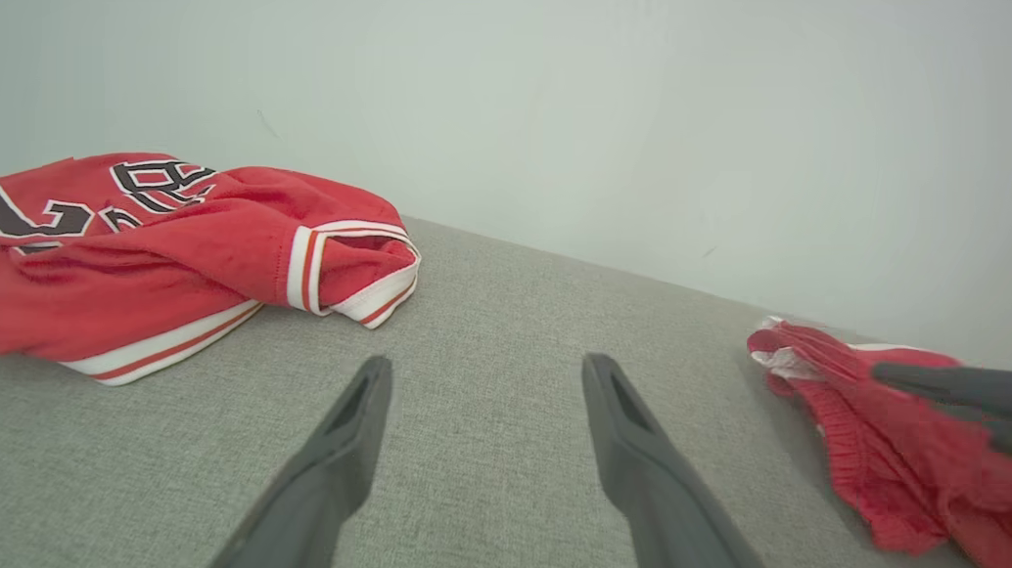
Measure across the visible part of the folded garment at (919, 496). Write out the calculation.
True span: about 7.0 cm
Endpoints: (873, 538), (989, 435)
Span in the image = sqrt((989 - 873)^2 + (538 - 435)^2) = 155 px
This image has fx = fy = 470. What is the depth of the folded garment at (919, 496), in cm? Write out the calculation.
Depth = focal length * true span / span in the image = 470 * 7.0 / 155 = 21.2 cm
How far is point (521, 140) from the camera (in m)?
0.573
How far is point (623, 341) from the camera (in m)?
0.330
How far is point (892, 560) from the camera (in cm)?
22.6
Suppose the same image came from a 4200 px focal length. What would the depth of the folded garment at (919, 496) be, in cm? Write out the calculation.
Depth = focal length * true span / span in the image = 4200 * 7.0 / 155 = 189.7 cm
